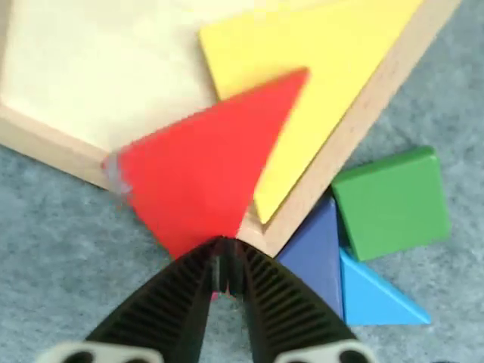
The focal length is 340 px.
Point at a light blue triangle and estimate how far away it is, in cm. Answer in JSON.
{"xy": [370, 294], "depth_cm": 13.2}
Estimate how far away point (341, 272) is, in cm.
13.1
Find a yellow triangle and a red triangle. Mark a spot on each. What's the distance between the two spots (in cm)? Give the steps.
Yellow triangle: pixel (317, 83), depth ≈ 9.7 cm
Red triangle: pixel (205, 182), depth ≈ 11.1 cm
Offset across the image ≈ 4.4 cm
Depth offset = 11.1 - 9.7 = 1.4 cm
Total distance = √(offset across the image² + depth offset²) = √(4.4² + 1.4²) = 4.6 cm
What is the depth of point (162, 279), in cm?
9.5
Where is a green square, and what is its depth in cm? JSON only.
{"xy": [389, 200], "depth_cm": 11.5}
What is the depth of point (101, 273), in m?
0.142
